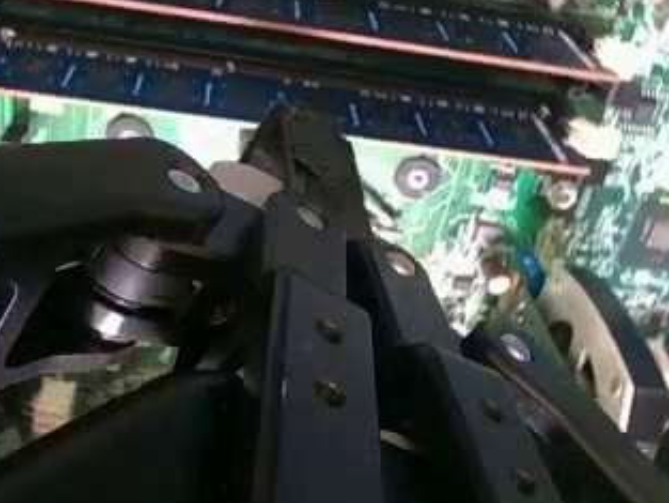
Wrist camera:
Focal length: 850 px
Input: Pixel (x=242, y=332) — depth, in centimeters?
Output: 9.7 cm or so.
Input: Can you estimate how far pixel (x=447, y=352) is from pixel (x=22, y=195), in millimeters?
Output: roughly 52 mm
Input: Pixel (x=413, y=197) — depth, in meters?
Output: The depth is 0.225 m.
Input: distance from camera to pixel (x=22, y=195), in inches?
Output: Maybe 3.5 in.
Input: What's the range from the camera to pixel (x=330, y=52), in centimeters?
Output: I'd estimate 19.3 cm.
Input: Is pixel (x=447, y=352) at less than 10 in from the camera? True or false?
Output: True.
